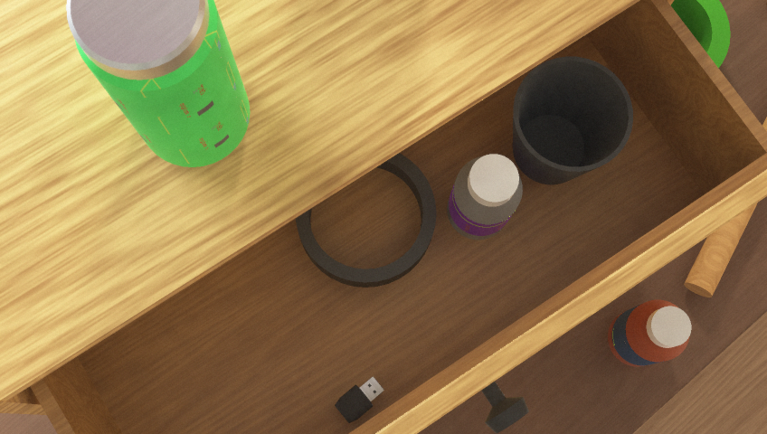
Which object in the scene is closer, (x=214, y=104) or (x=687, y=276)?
(x=214, y=104)

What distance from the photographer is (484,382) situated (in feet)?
1.737

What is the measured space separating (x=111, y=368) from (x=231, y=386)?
8.1 centimetres

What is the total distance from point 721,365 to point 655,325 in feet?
2.728

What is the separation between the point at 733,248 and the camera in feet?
2.729

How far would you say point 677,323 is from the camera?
0.739 metres

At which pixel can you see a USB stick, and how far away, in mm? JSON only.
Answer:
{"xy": [358, 400], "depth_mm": 650}

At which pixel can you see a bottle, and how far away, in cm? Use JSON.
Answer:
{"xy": [649, 334], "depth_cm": 74.5}

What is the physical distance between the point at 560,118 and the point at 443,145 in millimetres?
84

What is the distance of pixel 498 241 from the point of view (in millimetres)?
684

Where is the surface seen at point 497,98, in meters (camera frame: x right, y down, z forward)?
(0.080, -0.084, 0.705)

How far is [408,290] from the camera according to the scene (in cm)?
67.5

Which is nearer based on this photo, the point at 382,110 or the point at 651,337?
the point at 382,110

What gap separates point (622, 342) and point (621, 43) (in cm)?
24.8

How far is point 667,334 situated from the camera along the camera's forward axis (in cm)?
73.8

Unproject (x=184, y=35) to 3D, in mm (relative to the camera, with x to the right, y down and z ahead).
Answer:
(-79, -72, 397)

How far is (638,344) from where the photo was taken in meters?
0.762

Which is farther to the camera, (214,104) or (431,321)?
(431,321)

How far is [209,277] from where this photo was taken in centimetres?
67.5
